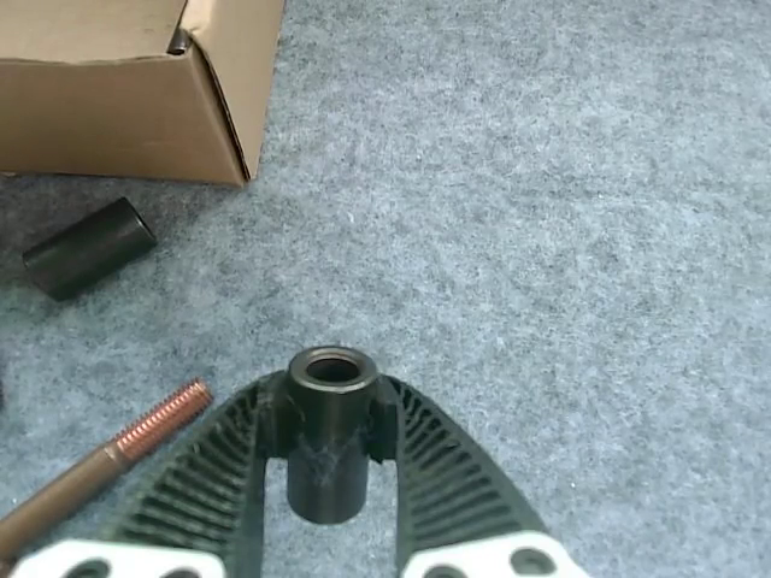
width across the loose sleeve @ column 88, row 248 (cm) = 1.8
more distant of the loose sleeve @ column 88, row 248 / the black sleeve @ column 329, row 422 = loose sleeve
